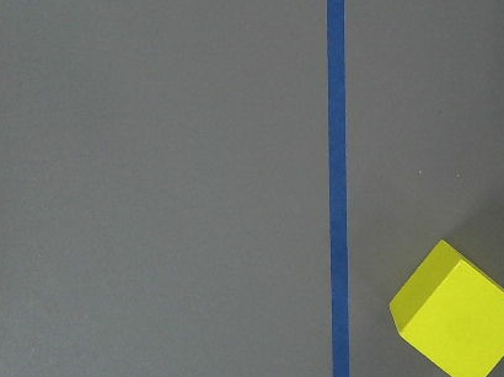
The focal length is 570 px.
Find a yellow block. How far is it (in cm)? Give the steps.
Location: (451, 311)
Edge pixels: (409, 277), (503, 355)
Apparent size = √((503 - 409)² + (355 - 277)²) = 122 px
Real size ≈ 6.5 cm
Distance = focal length × real size / apparent size = 570 × 6.5 / 122 = 30.4 cm
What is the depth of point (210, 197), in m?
0.330
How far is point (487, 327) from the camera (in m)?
0.286
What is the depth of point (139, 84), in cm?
32.7
